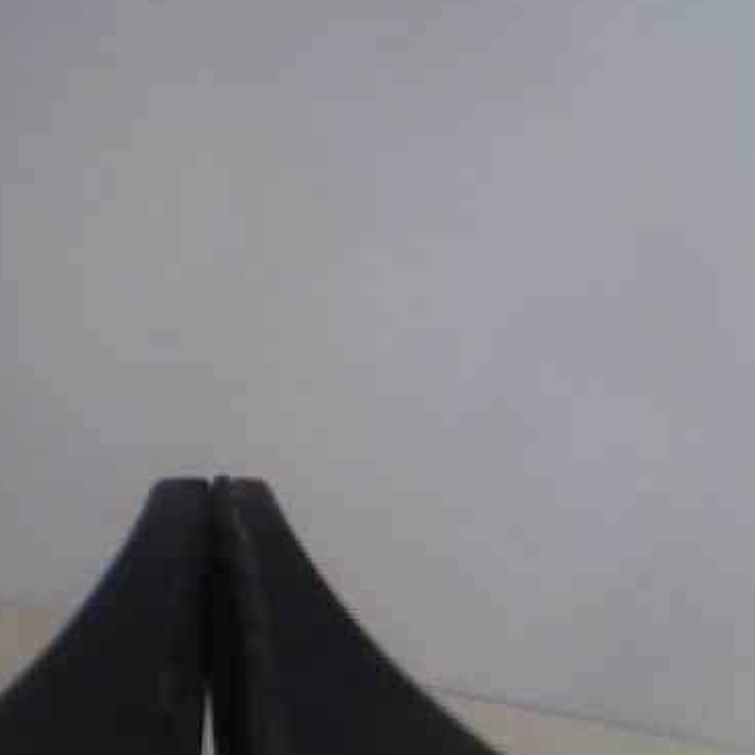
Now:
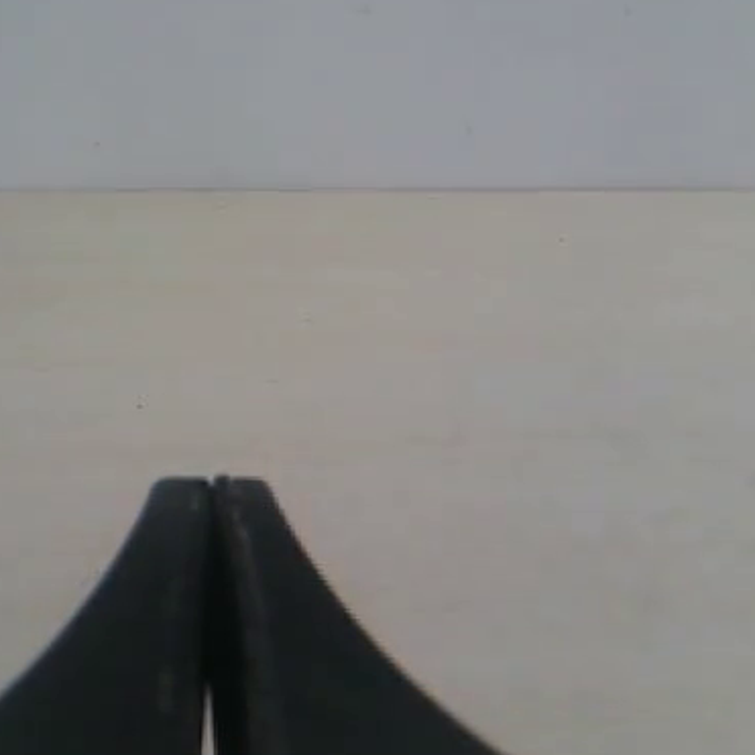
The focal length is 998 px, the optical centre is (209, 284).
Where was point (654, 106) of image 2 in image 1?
[632, 658]
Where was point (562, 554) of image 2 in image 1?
out of view
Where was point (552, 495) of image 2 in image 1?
out of view
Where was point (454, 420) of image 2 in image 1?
out of view
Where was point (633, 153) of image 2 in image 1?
[612, 694]
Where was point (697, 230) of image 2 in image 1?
out of view
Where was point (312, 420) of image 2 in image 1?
out of view
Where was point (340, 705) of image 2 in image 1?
on the gripper
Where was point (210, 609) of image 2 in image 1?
on the gripper
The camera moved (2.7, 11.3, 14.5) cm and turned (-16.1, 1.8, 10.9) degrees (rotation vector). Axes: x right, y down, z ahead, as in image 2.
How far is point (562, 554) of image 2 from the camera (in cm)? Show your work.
Same point in image 1: out of view, so can't triangulate
Estimated depth ≈ 38.6 cm
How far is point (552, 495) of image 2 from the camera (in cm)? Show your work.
Same point in image 1: out of view, so can't triangulate
Estimated depth ≈ 41.6 cm
